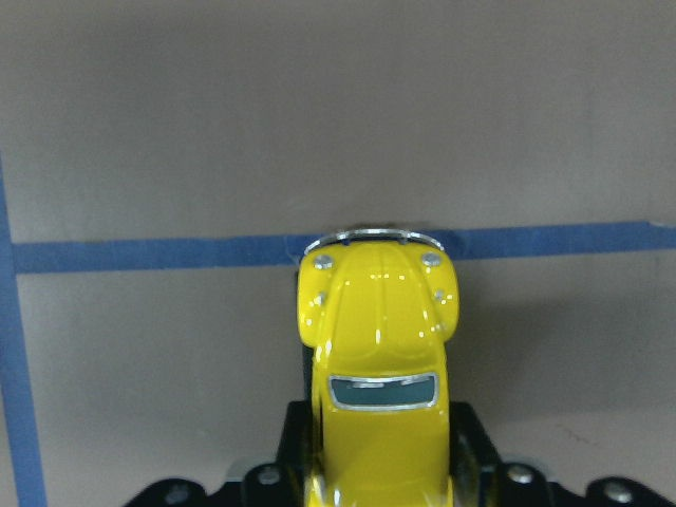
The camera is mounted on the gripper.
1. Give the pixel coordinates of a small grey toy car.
This photo doesn't show any small grey toy car.
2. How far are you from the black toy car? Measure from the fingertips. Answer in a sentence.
I can't see the black toy car here.
